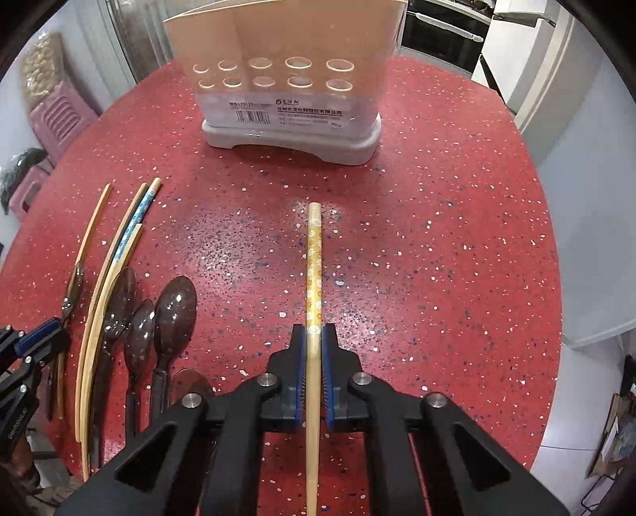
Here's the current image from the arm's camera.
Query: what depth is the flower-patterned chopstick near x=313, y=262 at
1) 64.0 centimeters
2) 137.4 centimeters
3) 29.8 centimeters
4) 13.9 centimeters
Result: 4
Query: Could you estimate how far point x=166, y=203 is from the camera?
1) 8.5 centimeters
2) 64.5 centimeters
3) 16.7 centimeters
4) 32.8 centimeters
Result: 3
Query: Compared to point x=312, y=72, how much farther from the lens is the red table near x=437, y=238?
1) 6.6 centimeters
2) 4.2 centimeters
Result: 2
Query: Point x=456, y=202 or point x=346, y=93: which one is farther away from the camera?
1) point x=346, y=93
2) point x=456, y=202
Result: 2
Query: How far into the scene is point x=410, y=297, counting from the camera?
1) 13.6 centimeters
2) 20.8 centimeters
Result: 1
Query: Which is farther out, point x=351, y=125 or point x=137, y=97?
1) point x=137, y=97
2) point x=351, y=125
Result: 1
